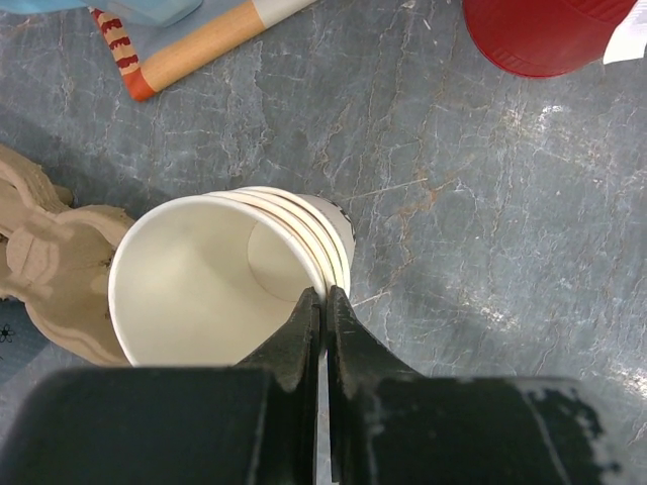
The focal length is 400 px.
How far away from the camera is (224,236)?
7.65 inches

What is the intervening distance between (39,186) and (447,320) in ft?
1.001

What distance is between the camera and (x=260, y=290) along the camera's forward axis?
0.697ft

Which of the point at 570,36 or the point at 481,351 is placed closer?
the point at 570,36

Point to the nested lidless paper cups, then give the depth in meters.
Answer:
(203, 288), 0.187 meters

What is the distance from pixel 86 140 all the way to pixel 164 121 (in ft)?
0.221

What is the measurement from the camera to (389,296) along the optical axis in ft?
1.008

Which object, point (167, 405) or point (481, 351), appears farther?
point (481, 351)

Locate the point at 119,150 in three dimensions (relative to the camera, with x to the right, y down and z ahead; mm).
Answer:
(-163, -73, 306)

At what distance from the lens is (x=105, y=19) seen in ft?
0.893

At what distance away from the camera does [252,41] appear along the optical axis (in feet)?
0.913

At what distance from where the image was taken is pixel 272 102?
0.938 ft

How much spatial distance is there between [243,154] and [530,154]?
205 millimetres

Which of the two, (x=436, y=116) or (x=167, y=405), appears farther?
(x=436, y=116)

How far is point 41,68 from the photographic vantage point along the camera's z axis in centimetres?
29.9

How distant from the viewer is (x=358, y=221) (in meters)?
0.297

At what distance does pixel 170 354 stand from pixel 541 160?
262mm

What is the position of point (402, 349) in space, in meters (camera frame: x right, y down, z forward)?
(0.058, 0.084, 0.315)
